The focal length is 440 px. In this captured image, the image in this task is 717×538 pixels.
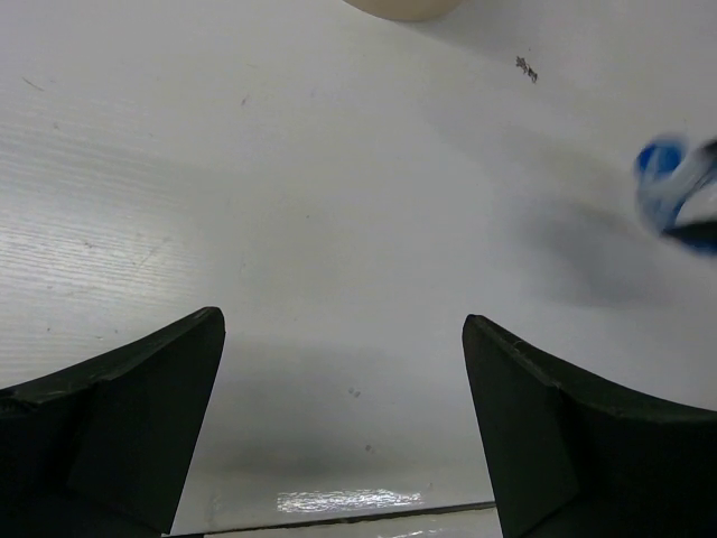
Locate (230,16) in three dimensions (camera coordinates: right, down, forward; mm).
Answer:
(-86, -173, 293)

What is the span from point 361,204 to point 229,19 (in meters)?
0.152

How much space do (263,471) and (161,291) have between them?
0.420 feet

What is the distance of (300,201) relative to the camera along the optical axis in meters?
0.303

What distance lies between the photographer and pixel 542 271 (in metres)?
0.396

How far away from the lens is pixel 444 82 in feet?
1.207

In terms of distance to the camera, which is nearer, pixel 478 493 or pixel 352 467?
pixel 352 467

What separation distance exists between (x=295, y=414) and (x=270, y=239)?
4.56 inches

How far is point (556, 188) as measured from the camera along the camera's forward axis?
1.359 ft

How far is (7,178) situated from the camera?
232 millimetres

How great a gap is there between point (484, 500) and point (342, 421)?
0.468 ft

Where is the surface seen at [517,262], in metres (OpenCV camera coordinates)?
(0.138, -0.009, 0.383)

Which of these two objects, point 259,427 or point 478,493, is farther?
point 478,493

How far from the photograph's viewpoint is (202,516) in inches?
10.15

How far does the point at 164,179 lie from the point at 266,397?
14.9cm

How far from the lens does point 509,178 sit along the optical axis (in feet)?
1.275

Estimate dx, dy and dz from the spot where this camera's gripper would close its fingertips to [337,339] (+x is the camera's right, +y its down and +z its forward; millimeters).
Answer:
(-8, 29, 156)

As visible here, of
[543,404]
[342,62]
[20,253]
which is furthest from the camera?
[342,62]

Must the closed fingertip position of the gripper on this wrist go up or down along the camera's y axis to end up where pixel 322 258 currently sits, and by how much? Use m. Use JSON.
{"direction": "up", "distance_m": 0.027}

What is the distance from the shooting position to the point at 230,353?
27.4 cm

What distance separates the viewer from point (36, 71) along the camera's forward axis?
242 mm

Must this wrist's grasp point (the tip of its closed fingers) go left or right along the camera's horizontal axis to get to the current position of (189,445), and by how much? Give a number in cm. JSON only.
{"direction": "left", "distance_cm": 4.2}

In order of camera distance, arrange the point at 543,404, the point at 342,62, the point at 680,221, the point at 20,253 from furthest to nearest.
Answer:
the point at 342,62 → the point at 680,221 → the point at 20,253 → the point at 543,404

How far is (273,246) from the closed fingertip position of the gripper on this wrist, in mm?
155

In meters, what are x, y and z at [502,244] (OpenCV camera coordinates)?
(0.124, -0.024, 0.378)

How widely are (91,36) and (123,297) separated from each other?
15.5 cm

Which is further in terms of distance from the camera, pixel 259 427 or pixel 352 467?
pixel 352 467
